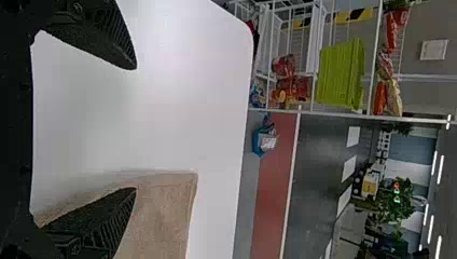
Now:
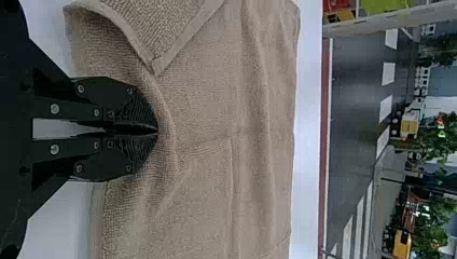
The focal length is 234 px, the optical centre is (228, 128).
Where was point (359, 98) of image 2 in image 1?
[323, 159]
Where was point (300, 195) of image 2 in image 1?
out of view
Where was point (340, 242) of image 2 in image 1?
out of view
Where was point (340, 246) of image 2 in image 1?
out of view
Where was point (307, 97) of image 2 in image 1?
[208, 248]
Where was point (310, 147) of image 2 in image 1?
out of view
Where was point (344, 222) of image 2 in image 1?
out of view
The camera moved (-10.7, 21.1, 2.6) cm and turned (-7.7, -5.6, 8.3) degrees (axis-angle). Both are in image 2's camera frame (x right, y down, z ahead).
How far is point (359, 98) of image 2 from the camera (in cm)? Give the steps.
In image 1: (323, 159)
Lens distortion: small
Corrected for the turn = (323, 159) rotated by (7.7, 5.6, -8.3) degrees = (352, 112)
Parallax in y = 112 - 98 = 14 px
Pixels from centre = 112 - 128 = -16 px
Depth = (focal length · move down - pixels from centre · move ahead) / parallax = (234 · 21.1 - (-16) · 2.6) / 14 = (4937.4 - (-41.6)) / 14 = 4979 / 14 = 355.6 cm
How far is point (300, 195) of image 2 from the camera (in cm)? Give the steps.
In image 1: out of view, so can't triangulate
Depth ≈ 43.1 cm
